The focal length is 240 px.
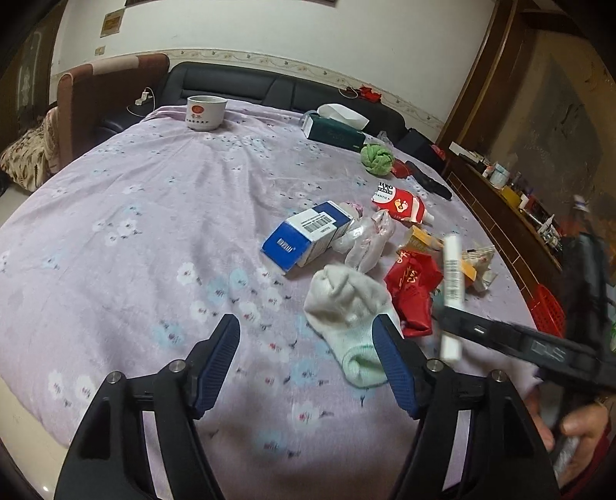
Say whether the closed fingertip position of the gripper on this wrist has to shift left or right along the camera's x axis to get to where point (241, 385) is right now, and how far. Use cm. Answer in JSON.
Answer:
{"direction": "left", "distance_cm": 4.1}

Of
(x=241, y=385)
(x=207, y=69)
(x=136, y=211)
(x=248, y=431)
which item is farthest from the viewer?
(x=207, y=69)

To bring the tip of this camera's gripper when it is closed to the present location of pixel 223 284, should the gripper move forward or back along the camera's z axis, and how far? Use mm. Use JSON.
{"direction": "forward", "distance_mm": 48}

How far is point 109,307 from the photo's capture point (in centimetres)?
12.4

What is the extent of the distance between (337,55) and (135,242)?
183.5 cm

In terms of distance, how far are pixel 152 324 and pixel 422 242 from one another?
0.272 meters

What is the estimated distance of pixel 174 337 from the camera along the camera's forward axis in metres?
0.134

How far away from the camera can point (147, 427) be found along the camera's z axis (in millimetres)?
85

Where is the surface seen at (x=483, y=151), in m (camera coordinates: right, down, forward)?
(1.172, -0.696, 1.129)

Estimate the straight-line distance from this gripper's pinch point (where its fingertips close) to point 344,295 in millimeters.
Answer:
34

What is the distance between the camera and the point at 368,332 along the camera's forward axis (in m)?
0.160

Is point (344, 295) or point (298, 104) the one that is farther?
point (298, 104)

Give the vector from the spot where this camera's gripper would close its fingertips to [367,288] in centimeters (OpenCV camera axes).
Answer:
(4.1, -1.3, 2.6)

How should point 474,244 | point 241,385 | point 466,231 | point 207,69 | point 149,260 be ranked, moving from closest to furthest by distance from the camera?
point 241,385, point 149,260, point 474,244, point 466,231, point 207,69

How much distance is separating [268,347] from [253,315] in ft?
0.089

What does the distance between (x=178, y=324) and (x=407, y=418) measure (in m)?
0.183

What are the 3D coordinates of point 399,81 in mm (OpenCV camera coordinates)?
(698, -1324, 1333)

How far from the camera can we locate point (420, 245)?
0.254 meters

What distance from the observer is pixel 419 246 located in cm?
25.6

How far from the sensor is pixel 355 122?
0.526 metres

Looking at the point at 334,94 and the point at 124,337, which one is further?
the point at 334,94

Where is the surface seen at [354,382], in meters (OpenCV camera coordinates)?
(0.033, 0.088, 0.147)

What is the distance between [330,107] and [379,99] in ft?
4.082

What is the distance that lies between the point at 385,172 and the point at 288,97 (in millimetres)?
1214

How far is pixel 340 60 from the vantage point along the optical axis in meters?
1.275

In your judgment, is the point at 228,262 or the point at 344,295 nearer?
the point at 344,295

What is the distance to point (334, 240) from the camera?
236 mm
